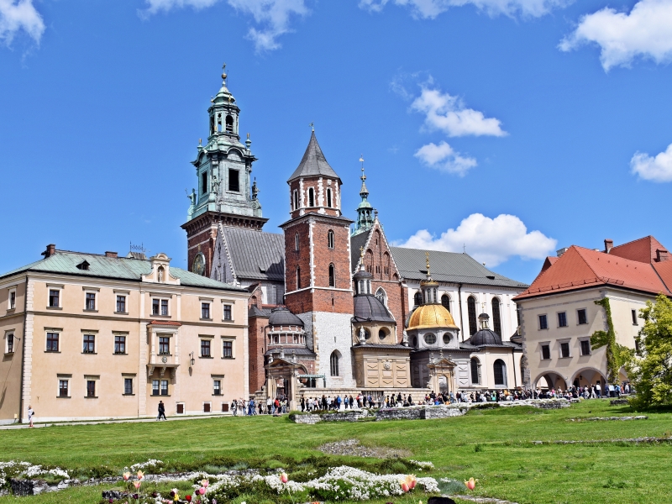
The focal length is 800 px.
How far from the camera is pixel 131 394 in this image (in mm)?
50969

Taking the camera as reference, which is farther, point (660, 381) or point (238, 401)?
point (238, 401)

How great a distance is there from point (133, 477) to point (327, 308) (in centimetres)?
5001

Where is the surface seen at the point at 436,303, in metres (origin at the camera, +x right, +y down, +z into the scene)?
(9.88, 5.08, 78.75)

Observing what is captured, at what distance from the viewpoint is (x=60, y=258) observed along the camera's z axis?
51.4m

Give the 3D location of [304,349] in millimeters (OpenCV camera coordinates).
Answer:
(-2630, 8172, 66812)

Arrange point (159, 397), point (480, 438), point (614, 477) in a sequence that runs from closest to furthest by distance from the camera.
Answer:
point (614, 477) < point (480, 438) < point (159, 397)

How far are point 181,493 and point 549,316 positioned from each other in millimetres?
49218

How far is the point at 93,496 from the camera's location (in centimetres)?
1672

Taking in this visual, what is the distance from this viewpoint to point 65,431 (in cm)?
3575

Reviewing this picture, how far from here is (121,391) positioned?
50.6 m

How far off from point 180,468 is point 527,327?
4606cm

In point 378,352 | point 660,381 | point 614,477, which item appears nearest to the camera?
point 614,477

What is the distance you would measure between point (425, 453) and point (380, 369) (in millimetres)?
46098

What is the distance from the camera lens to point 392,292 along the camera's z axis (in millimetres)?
79438

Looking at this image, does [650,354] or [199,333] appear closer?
[650,354]

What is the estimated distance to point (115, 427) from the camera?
3712 centimetres

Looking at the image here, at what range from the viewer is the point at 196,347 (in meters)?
54.2

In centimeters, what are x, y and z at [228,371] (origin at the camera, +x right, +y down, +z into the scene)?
(-744, 831, 5556)

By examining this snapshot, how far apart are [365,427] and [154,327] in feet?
70.6

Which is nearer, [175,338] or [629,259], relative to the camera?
[175,338]

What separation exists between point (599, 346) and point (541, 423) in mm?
27615

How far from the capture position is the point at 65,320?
4931cm
